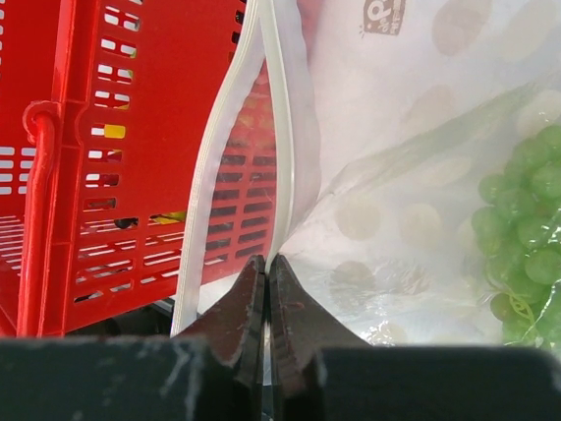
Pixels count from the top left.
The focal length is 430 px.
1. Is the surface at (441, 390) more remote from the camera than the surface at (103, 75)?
no
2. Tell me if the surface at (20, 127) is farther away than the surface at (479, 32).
yes
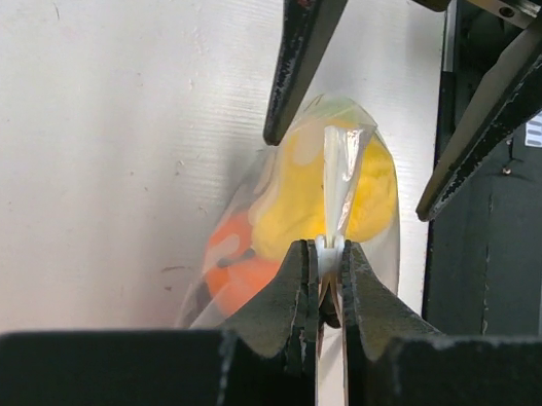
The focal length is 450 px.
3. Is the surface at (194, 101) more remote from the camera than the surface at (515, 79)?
yes
